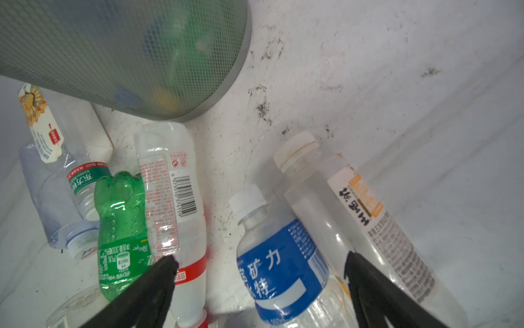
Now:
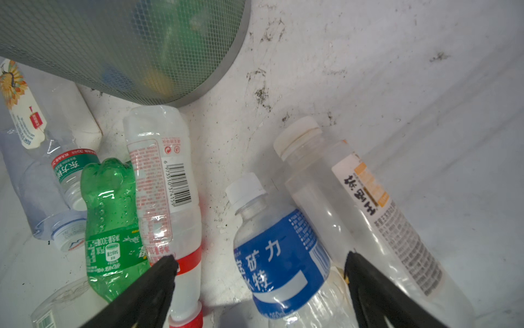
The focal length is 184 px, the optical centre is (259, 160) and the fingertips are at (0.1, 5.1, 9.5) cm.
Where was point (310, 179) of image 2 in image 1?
[308, 191]
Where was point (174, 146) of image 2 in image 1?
[181, 160]
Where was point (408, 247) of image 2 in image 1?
[400, 256]
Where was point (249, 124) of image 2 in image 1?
[251, 137]
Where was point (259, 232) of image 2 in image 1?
[260, 242]
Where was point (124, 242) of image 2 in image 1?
[134, 251]
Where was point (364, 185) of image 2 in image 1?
[358, 197]
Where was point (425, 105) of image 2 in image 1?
[418, 118]
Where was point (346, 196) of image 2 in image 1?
[341, 207]
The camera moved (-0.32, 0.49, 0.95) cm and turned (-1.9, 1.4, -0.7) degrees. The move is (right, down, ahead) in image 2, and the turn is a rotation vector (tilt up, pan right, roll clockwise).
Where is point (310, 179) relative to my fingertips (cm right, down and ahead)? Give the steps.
Same point in image 1: (308, 191)
Lens distortion: small
Corrected for the turn = (308, 191) rotated by (1.9, -1.4, 0.7) degrees = (303, 185)
Parallax in x = 303 - 310 = -7 px, too small to triangulate
Estimated depth ≈ 12.8 cm
Right of the camera = (x - centre x) · depth / focal length = (310 - 259) · 12.8 / 184 = 3.5 cm
Down from the camera = (y - centre y) · depth / focal length = (179 - 160) · 12.8 / 184 = 1.3 cm
Offset = (right, down, depth) - fingertips = (3.5, 1.3, 12.8) - (0.1, 5.1, 9.5) = (3.4, -3.8, 3.3) cm
Between the fingers? no
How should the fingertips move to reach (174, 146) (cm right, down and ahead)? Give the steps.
Same point in image 1: (181, 160)
Lens distortion: small
Corrected for the turn = (181, 160) rotated by (1.9, -1.4, 0.7) degrees = (176, 153)
Parallax in y = 153 - 146 = 7 px, too small to triangulate
Estimated depth ≈ 16.8 cm
Right of the camera ≈ -7.7 cm
Down from the camera ≈ -1.1 cm
Offset = (right, down, depth) - fingertips = (-7.7, -1.1, 16.8) - (0.1, 5.1, 9.5) = (-7.8, -6.2, 7.3) cm
Between the fingers? no
